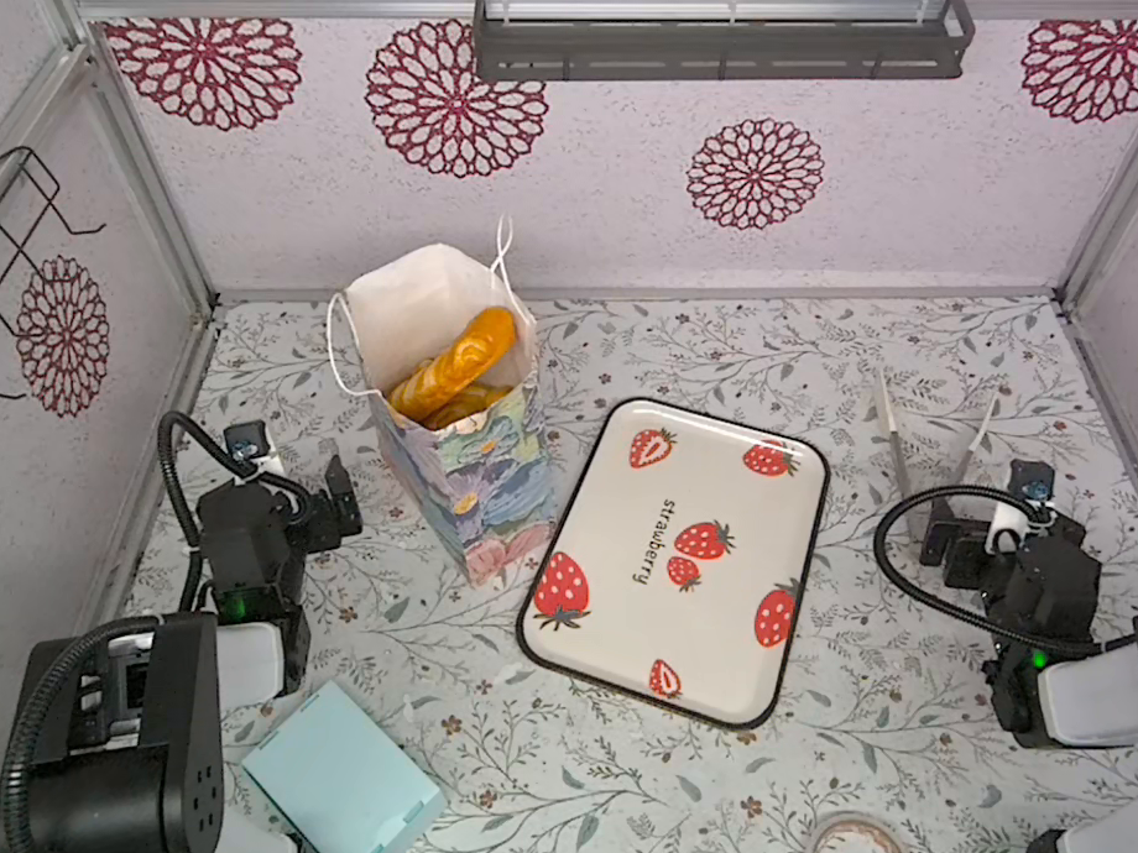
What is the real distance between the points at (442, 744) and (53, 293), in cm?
60.9
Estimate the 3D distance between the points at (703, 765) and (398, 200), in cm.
75.0
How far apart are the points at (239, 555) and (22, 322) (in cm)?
39.9
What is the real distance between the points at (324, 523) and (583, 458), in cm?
32.1
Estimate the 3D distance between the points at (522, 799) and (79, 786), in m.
0.465
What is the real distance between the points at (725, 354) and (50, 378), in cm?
76.6
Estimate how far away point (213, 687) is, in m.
0.518
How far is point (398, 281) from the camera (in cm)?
90.6
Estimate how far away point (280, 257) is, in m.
1.244
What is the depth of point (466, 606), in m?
0.959
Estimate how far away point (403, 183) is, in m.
1.147
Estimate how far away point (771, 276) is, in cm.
128.0
